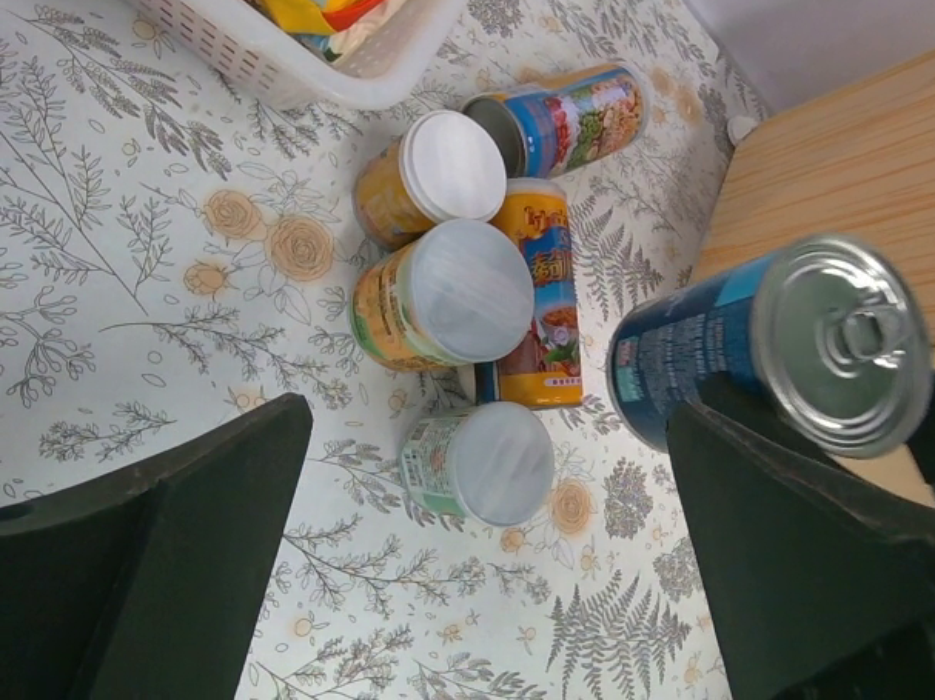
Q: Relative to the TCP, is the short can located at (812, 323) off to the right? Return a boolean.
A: true
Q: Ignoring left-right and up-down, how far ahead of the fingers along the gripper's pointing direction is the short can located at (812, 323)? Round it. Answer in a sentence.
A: Counting only the direction the gripper points, the short can located at (812, 323) is ahead of the jaw tips by 6cm.
